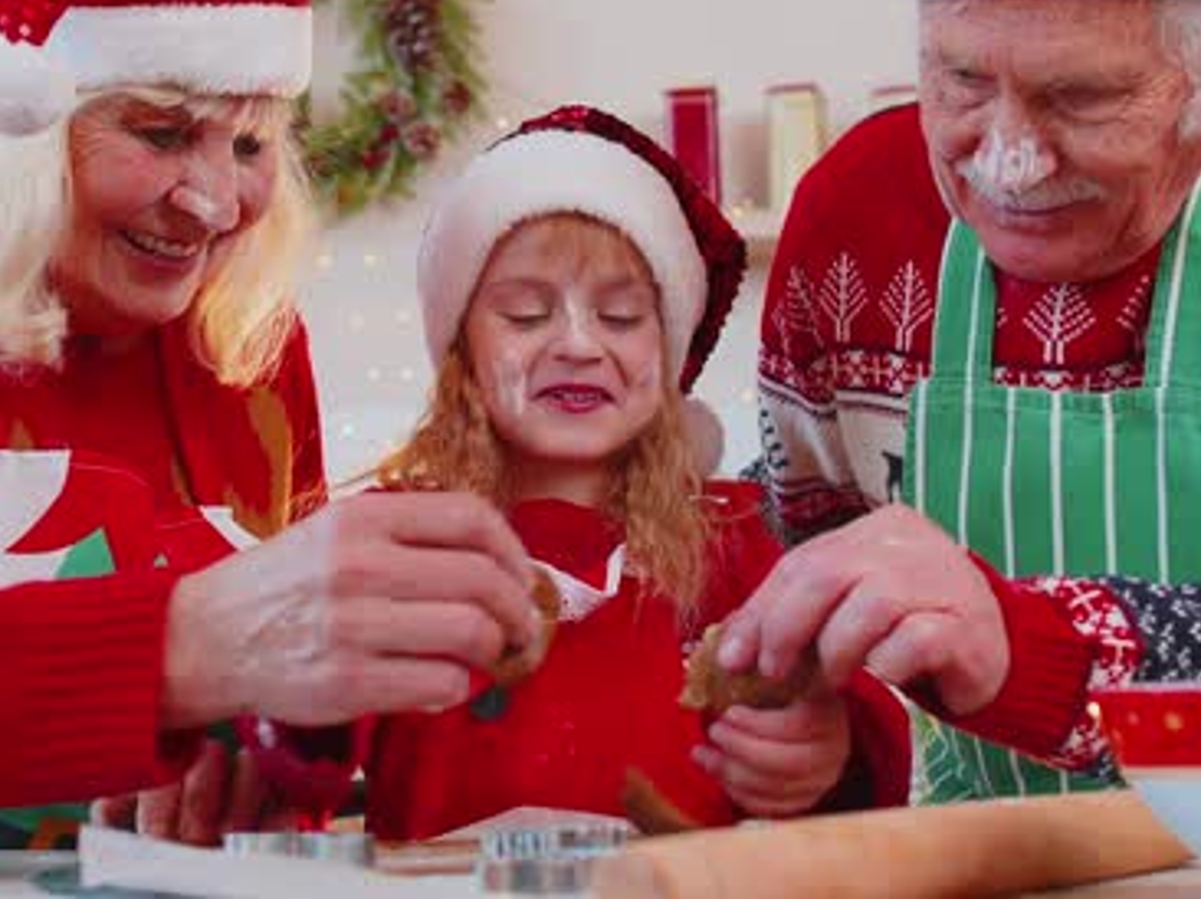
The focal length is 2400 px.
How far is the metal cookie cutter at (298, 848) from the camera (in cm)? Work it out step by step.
Edge pixels: (223, 841), (374, 851)
Physical span across the line of sight ≈ 6.7 cm
Apparent span = √((374 - 223)² + (851 - 841)²) = 151 px
Depth = focal length · physical span / apparent span = 2400 · 6.7 / 151 = 106.5 cm
